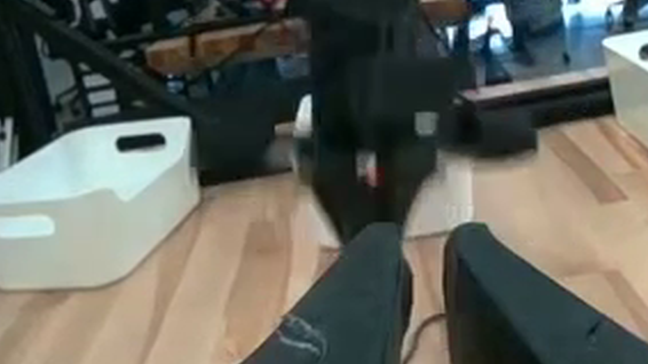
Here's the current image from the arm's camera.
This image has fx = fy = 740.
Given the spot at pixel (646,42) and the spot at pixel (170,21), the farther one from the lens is the spot at pixel (170,21).
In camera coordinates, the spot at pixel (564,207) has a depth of 57.4 centimetres.
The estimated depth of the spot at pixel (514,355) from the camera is 7.4 centimetres.
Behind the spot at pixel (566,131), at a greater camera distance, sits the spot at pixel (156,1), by 137.3 centimetres.
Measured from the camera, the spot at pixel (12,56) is 75.9 centimetres away.
